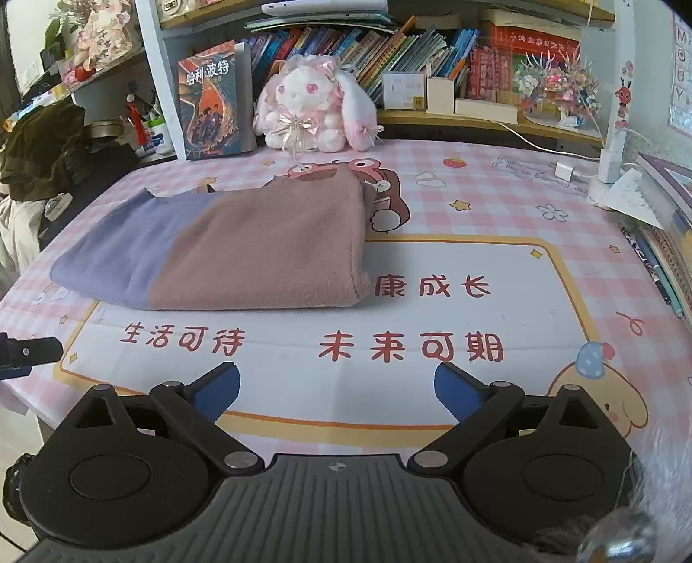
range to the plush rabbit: 47.5 cm
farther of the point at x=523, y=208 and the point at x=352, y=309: The point at x=523, y=208
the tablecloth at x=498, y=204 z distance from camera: 35.5 cm
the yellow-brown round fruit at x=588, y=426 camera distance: Yellow-brown round fruit not found
